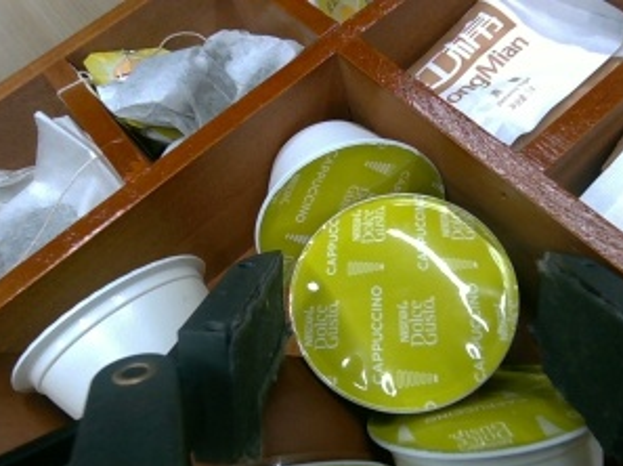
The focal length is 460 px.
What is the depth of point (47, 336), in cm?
9.9
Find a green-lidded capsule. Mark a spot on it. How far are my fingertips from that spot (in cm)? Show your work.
Where the fingertips would meet: pixel (406, 278), depth: about 11.2 cm
Green-lidded capsule: pixel (403, 301), depth: about 10.2 cm
Forward = object depth - fingertip depth = 10.2 - 11.2 = -1.0 cm
Right of the fingertips: about -0.1 cm
Down from the fingertips: about 0.5 cm
Distance = sqrt(forward^2 + right^2 + down^2) = sqrt((-1.0)^2 + (-0.1)^2 + 0.5^2) = 1.1 cm
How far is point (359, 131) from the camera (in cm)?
12.1
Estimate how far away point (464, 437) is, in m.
0.085
